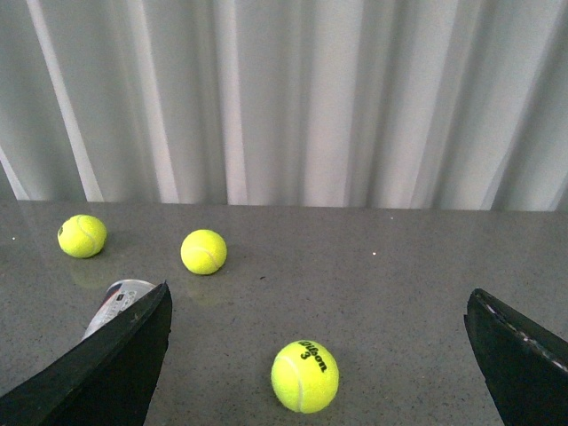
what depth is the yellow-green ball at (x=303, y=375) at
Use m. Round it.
0.31 m
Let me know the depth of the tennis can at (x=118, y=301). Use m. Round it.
0.39 m
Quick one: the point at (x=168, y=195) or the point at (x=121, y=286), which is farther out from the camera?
the point at (x=168, y=195)
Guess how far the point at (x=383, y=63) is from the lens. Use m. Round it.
0.63 m
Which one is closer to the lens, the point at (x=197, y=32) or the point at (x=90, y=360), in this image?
the point at (x=90, y=360)
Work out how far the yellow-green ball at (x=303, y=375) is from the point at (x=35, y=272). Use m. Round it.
0.47 m
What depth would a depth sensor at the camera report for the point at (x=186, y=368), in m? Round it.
0.40 m
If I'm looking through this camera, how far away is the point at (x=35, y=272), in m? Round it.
0.54 m
